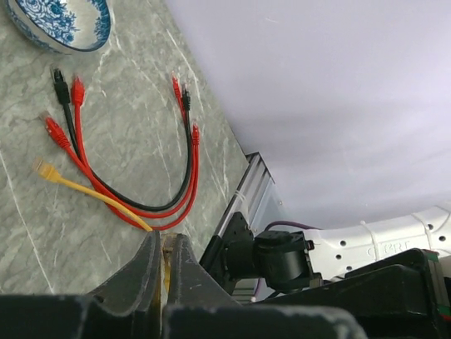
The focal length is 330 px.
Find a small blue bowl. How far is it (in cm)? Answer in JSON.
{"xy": [66, 27], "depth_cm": 37.6}
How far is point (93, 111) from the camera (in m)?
0.403
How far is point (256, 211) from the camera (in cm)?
68.3
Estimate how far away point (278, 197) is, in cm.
79.1
